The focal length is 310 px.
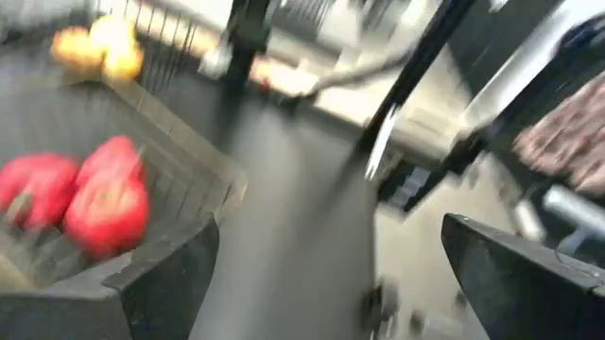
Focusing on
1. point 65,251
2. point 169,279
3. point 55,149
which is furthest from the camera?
point 55,149

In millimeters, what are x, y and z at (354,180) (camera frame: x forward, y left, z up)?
(638, -101, -16)

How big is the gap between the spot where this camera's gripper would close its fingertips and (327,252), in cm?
40.6

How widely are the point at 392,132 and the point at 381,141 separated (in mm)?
115

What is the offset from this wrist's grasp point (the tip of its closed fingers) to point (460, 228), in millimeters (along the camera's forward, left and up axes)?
(-14, -39, 2)

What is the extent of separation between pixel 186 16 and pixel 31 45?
1.163 feet

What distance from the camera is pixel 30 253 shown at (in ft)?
1.137

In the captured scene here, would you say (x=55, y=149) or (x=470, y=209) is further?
(x=470, y=209)

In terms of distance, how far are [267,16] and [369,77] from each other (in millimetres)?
257

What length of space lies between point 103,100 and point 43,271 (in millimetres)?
307

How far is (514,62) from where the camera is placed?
3.257m

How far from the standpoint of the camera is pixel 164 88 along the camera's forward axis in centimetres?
60.5

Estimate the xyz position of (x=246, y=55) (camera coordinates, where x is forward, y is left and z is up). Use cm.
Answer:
(68.1, 13.2, 26.3)

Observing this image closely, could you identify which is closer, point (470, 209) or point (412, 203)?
point (412, 203)

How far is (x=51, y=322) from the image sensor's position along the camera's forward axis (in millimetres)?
44

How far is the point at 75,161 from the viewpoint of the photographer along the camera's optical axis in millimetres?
437

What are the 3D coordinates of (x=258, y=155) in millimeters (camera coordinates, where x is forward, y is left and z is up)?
(583, 89, 34)

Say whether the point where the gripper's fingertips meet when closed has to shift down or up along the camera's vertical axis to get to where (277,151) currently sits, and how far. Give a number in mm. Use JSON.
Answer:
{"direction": "up", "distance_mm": 62}

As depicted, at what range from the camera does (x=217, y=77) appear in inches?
27.21

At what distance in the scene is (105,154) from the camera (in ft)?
1.312

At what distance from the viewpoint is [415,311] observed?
1497 millimetres

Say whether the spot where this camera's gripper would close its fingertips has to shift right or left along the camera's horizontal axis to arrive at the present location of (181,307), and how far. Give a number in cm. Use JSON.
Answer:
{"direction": "left", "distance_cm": 4.3}

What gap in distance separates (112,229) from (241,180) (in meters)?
0.214

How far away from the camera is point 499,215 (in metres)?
2.367

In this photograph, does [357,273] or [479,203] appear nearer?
[357,273]

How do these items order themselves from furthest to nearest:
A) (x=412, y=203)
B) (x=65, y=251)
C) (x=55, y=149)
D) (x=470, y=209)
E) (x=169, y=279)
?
1. (x=470, y=209)
2. (x=412, y=203)
3. (x=55, y=149)
4. (x=65, y=251)
5. (x=169, y=279)
